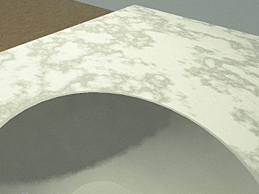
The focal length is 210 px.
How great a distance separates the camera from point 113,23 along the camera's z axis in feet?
2.155

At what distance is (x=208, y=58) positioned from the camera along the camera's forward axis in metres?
0.557

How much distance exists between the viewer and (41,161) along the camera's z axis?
0.165m

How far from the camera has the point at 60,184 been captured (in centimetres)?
17.1

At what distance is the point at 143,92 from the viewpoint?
35.0cm

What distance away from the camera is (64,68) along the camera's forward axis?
14.05 inches

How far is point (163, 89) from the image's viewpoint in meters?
0.374

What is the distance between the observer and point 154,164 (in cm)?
20.0

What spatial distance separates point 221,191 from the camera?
16.5 cm
